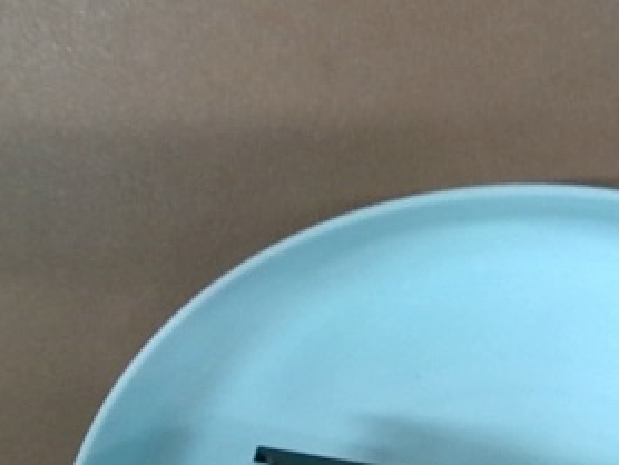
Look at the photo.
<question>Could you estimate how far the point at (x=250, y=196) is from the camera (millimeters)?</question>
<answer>165 millimeters</answer>
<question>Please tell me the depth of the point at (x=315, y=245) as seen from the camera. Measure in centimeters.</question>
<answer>14.5 centimeters</answer>
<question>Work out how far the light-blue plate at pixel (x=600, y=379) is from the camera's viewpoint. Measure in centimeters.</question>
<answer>15.1 centimeters</answer>
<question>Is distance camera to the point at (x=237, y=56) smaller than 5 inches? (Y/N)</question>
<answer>N</answer>
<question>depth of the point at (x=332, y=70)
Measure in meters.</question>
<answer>0.156 meters</answer>
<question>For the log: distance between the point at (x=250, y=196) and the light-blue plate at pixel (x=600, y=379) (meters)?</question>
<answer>0.073 meters</answer>
